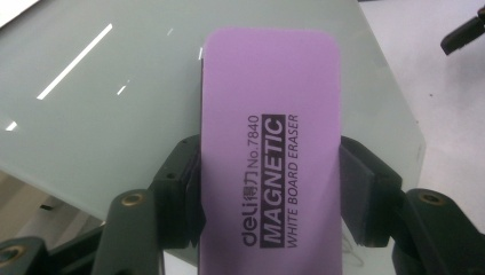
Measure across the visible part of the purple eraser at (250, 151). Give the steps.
Real span ≈ 4.8 cm
Edge pixels: (201, 151), (338, 151)
Apparent span = 338 − 201 = 137 px
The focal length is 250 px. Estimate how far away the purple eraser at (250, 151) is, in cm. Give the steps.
Distance = focal length × real span ÷ apparent span = 250 × 4.8 ÷ 137 = 8.8 cm
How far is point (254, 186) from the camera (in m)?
0.085
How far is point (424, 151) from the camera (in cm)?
27.9
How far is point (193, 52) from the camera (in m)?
0.117
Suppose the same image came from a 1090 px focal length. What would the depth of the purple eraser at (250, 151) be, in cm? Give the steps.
Distance = focal length × real span ÷ apparent span = 1090 × 4.8 ÷ 137 = 38.2 cm
